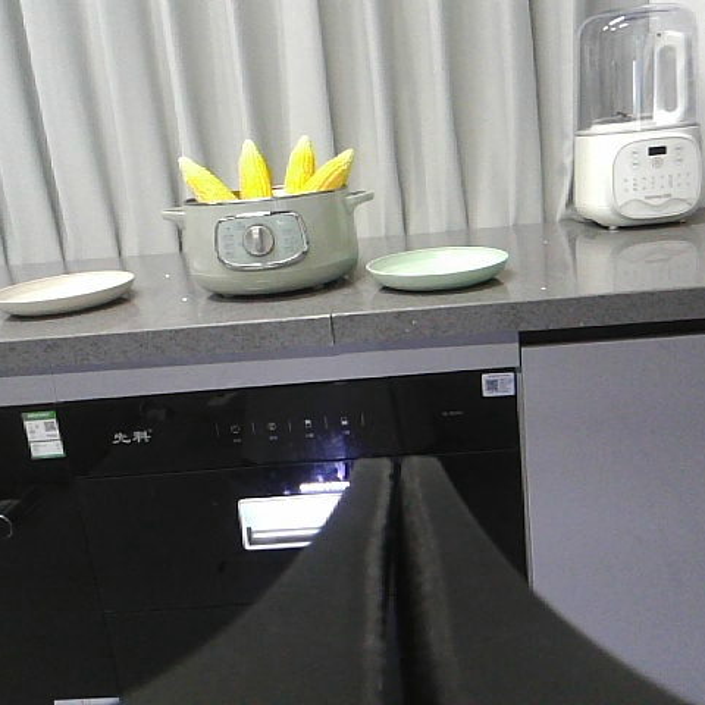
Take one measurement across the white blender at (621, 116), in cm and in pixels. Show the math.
Real size ≈ 21.5 cm
Edge pixels: (577, 116), (696, 116)
Apparent size = 696 - 577 = 119 px
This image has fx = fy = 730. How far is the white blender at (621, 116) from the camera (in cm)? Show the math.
Distance = focal length × real size / apparent size = 730 × 21.5 / 119 = 131.9 cm
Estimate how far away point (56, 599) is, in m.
1.015
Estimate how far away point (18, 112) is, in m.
1.461
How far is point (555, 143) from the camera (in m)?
1.443
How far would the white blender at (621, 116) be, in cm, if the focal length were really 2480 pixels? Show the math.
Distance = focal length × real size / apparent size = 2480 × 21.5 / 119 = 448.1 cm
